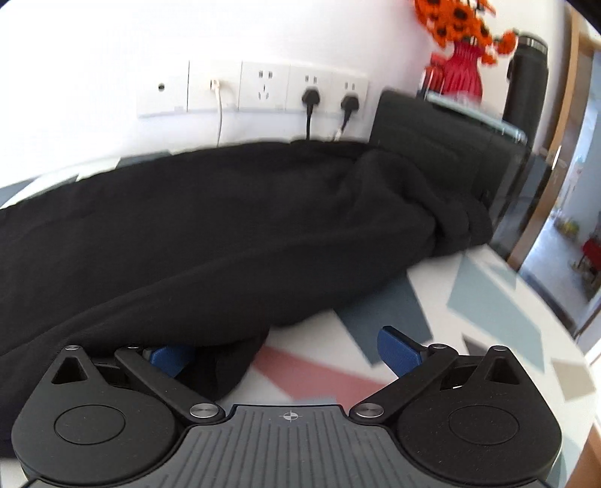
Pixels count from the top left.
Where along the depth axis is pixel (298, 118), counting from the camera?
46.6 cm
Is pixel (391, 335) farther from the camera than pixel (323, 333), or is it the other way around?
pixel (323, 333)
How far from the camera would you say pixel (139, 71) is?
31.1 cm
